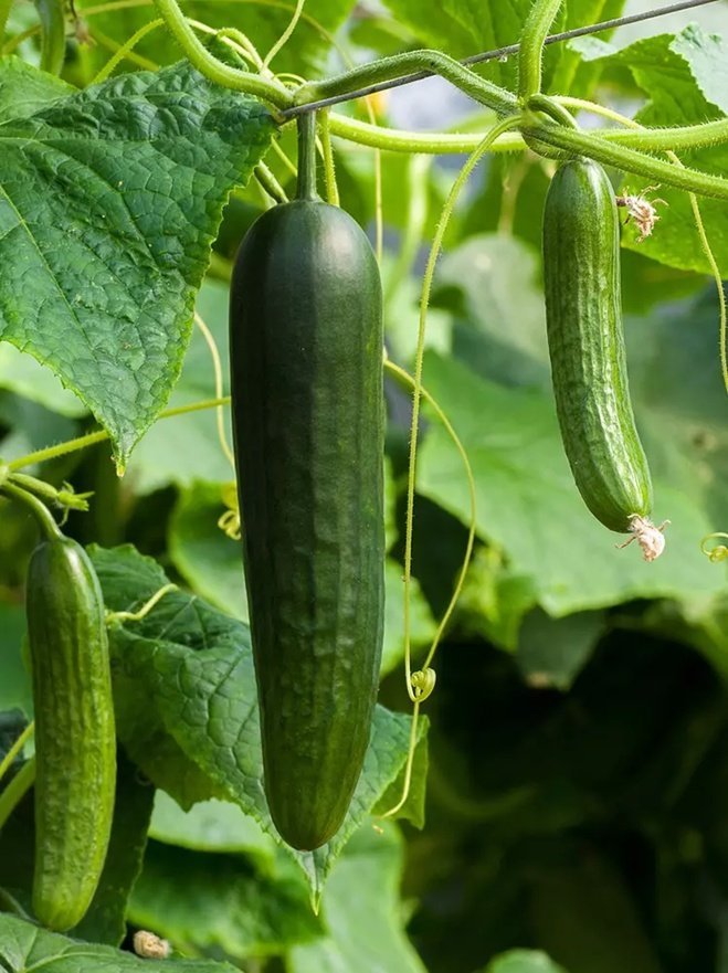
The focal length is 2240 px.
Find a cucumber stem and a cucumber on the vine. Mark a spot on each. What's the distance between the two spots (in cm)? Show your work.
Cucumber stem: at (307, 157), depth: about 62.0 cm
Cucumber on the vine: at (313, 497), depth: about 60.9 cm
Gap in the image plane: about 9.4 cm
Depth gap = 62.0 - 60.9 = 1.1 cm
Distance = sqrt(gap in the image plane^2 + depth gap^2) = sqrt(9.4^2 + 1.1^2) = 9.5 cm
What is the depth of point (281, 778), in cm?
61.6
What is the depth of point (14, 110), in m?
0.687
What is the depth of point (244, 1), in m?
0.910
